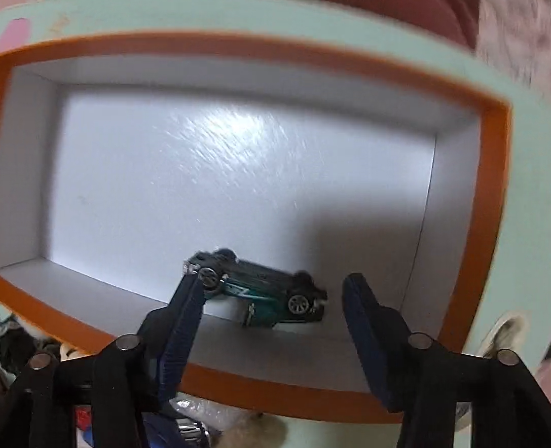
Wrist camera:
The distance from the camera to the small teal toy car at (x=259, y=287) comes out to 17.5 cm.
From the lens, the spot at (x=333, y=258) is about 18.3 cm away.
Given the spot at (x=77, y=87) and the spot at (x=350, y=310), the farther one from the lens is the spot at (x=77, y=87).
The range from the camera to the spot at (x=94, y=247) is 19.5 cm.
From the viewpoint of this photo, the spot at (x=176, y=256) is 19.1 cm away.
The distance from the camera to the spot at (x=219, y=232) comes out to 18.8 cm.
